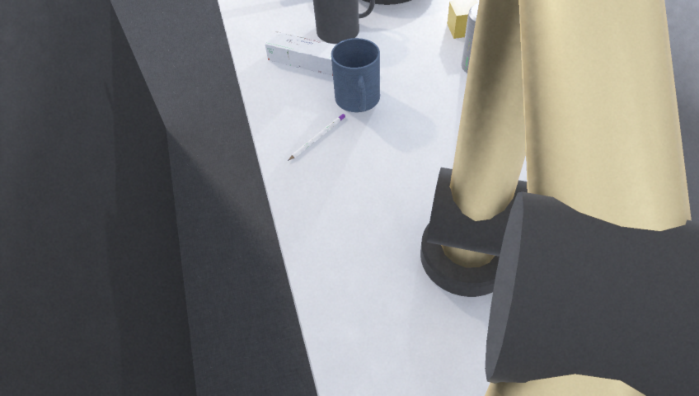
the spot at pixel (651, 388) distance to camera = 23.4 cm.
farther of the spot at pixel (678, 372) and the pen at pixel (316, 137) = The pen at pixel (316, 137).
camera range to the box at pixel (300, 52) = 103.8 cm.
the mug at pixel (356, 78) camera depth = 92.4 cm.
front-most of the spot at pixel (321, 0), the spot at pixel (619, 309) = The spot at pixel (619, 309).
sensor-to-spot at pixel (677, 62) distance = 94.6 cm.
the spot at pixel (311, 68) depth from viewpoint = 105.7 cm.
